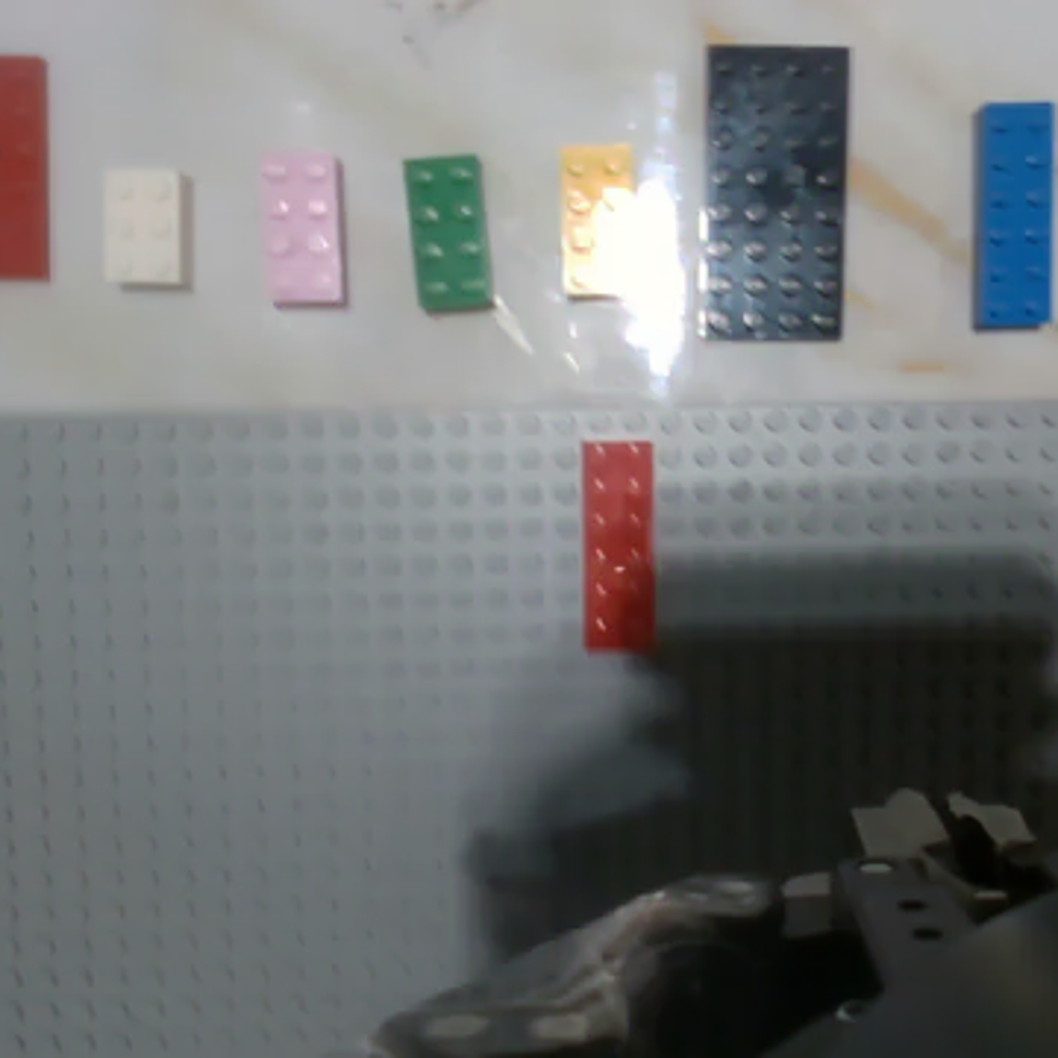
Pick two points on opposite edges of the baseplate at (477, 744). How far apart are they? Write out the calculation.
Real size ≈ 13.2 cm
Opposite edges: (471, 412), (481, 955)
Apparent size = sqrt((481 - 471)^2 + (955 - 412)^2) = 543 px
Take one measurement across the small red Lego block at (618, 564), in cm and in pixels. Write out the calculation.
Real size ≈ 5.0 cm
Opposite edges: (616, 441), (621, 650)
Apparent size = sqrt((621 - 616)^2 + (650 - 441)^2) = 209 px
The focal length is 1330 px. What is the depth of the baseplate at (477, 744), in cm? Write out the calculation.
Depth = focal length * real size / apparent size = 1330 * 13.2 / 543 = 32.3 cm
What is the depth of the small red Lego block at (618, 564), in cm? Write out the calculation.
Depth = focal length * real size / apparent size = 1330 * 5.0 / 209 = 31.8 cm
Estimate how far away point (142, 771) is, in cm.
32.0
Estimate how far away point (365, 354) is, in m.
0.313
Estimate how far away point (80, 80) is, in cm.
30.6
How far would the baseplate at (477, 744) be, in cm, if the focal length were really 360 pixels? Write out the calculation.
Depth = focal length * real size / apparent size = 360 * 13.2 / 543 = 8.8 cm
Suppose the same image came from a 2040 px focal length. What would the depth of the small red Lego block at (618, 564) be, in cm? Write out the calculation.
Depth = focal length * real size / apparent size = 2040 * 5.0 / 209 = 48.8 cm
